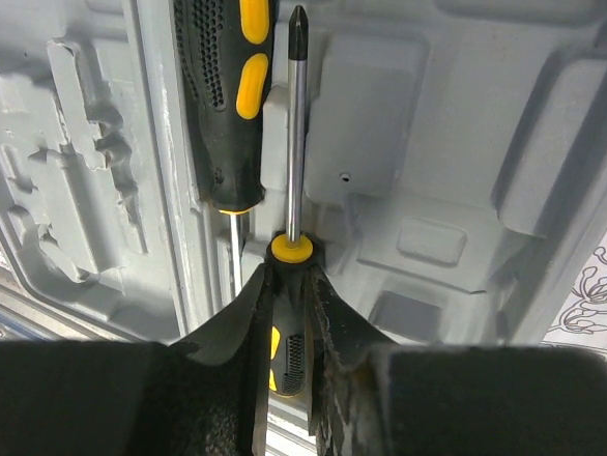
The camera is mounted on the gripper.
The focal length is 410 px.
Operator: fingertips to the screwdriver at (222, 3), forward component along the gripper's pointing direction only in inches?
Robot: 0.7 in.
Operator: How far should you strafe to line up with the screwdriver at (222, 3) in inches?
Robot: Left 0.6 in.
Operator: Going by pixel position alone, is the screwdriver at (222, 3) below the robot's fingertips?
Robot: No.
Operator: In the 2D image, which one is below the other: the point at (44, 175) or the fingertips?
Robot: The fingertips.
